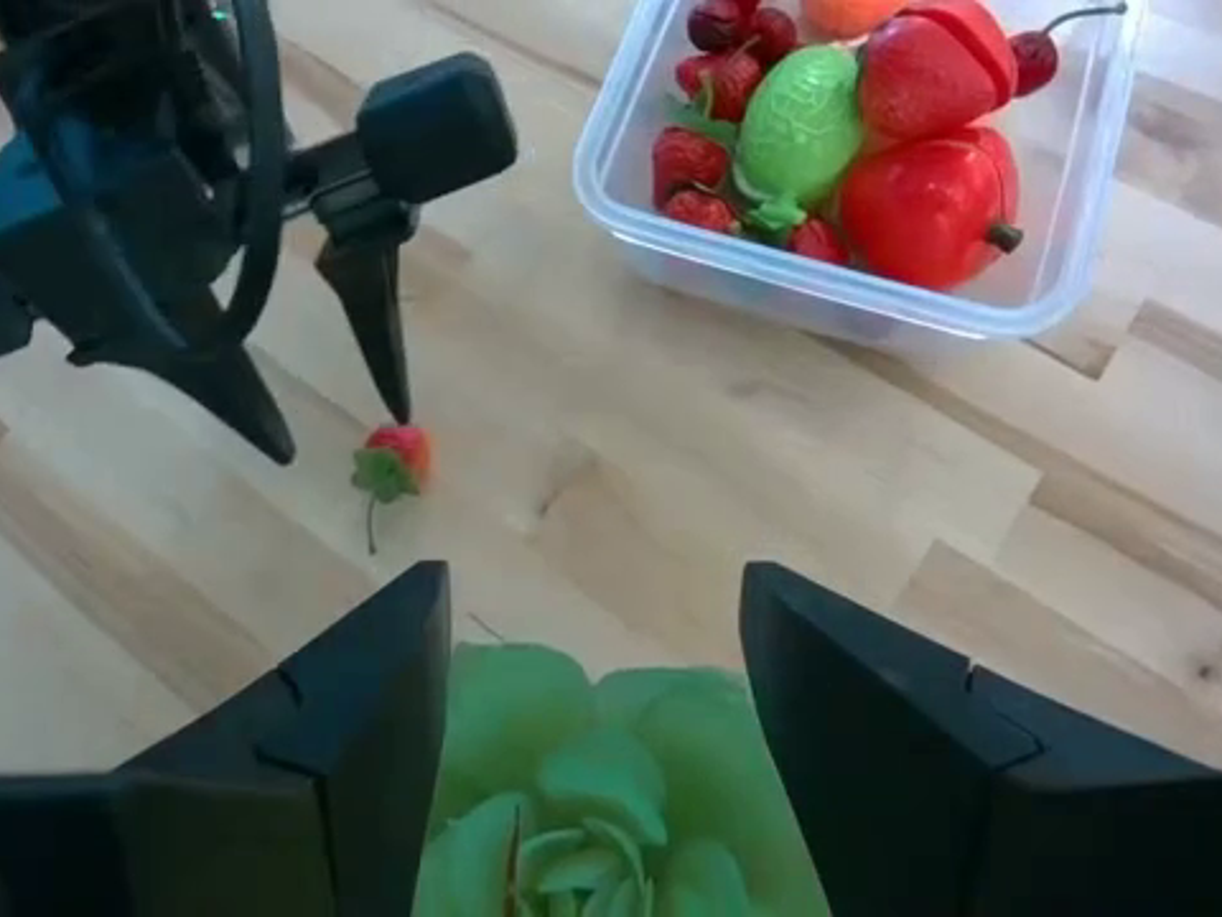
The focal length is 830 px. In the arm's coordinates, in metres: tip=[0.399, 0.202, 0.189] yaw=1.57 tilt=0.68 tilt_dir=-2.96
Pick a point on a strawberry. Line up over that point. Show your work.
Strawberry: pixel (686, 156)
Going straight down, the gripper lands at: (651, 673)
Error right in the picture ≈ 0.022 m
Error up in the picture ≈ 0.195 m
Picture right, in the arm's axes = (cos(yaw), sin(yaw)) = (cos(1.57), sin(1.57)) = (0.001, 1.000)
Picture up, in the arm's axes = (-sin(yaw), cos(yaw)) = (-1.000, 0.001)
Move = error right × picture right + error up × picture up = 0.022 × (0.001, 1.000) + 0.195 × (-1.000, 0.001) = (-0.195, 0.022) m
Target = tip + move = (0.399, 0.202) + (-0.195, 0.022) = (0.204, 0.224) m
Distance to move = √((-0.195)² + 0.022²) = 0.196 m
Lined up to begin with (within 0.02 m)? 0.196 ≥ 0.02, so no
